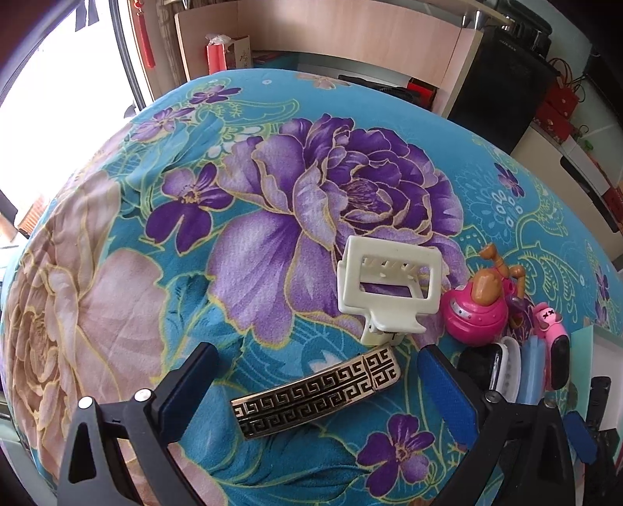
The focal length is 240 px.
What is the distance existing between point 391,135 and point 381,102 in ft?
0.260

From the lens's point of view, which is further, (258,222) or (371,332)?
(258,222)

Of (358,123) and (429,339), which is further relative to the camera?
(358,123)

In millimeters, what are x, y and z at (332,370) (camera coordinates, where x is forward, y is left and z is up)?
(102, -7, -43)

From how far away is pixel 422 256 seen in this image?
4.37 inches

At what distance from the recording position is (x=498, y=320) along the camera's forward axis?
95mm

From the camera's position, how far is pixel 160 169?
0.494 feet

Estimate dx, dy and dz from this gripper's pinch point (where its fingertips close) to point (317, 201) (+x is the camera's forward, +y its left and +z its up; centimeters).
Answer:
(2.4, -0.1, 8.4)

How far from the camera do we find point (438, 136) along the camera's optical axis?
8.05 inches

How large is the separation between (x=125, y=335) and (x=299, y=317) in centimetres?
10.8

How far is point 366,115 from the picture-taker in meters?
0.208

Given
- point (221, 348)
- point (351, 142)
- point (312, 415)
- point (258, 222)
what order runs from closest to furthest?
1. point (312, 415)
2. point (221, 348)
3. point (258, 222)
4. point (351, 142)

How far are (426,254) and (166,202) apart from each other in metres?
0.171

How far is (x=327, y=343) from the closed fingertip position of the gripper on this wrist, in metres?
0.013

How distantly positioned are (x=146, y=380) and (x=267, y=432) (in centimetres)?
7.5

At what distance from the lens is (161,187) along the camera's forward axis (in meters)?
0.145

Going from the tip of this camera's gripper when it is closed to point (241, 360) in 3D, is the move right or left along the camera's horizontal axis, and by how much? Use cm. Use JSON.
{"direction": "left", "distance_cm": 3.7}

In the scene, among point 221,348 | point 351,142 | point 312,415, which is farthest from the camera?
point 351,142

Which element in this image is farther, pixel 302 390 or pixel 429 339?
pixel 429 339

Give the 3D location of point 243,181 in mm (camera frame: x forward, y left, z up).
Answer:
(157, 52, 66)

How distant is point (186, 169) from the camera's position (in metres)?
0.156

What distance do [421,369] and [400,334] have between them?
0.023 metres

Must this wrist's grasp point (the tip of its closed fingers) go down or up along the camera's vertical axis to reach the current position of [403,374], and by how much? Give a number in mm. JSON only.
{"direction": "down", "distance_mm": 19}

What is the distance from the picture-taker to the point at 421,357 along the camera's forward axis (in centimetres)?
10.6

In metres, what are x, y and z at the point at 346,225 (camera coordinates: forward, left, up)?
(0.148, -0.019, 0.031)

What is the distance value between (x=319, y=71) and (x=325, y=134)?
150.6cm

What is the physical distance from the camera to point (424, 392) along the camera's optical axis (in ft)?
0.361
